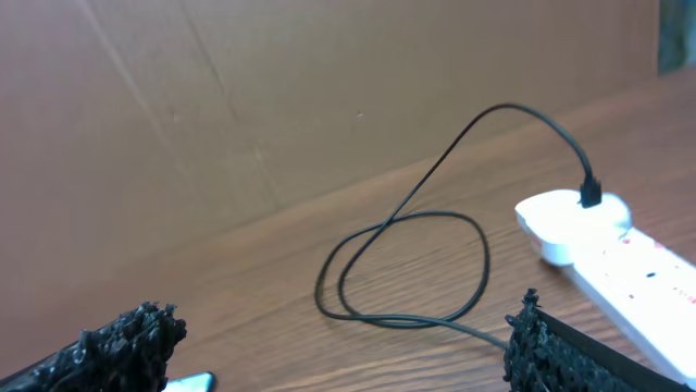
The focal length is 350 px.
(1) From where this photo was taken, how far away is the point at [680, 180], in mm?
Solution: Its depth is about 349 millimeters.
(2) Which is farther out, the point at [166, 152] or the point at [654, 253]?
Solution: The point at [166, 152] is farther.
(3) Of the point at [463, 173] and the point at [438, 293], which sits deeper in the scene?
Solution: The point at [463, 173] is the farther one.
